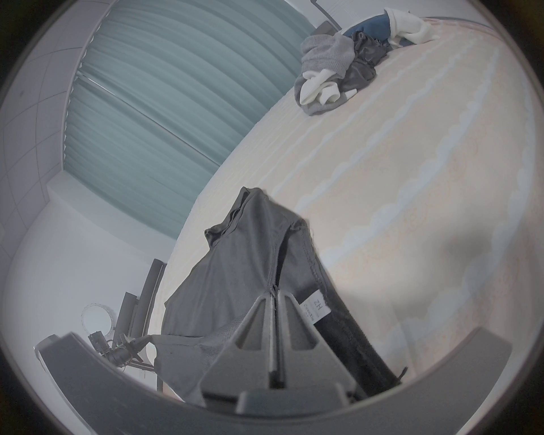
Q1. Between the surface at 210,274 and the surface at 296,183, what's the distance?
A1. Around 22.5 centimeters

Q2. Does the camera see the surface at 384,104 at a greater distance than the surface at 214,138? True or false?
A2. False

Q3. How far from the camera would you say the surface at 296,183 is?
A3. Around 20.9 centimeters

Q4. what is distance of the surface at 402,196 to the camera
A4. Around 9.3 centimeters

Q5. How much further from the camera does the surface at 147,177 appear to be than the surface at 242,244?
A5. Around 126.2 centimeters

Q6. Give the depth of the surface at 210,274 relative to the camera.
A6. Around 25.7 centimeters

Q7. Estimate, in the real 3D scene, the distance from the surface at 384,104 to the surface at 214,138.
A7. Around 156.2 centimeters

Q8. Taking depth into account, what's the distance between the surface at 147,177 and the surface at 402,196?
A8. Around 223.7 centimeters

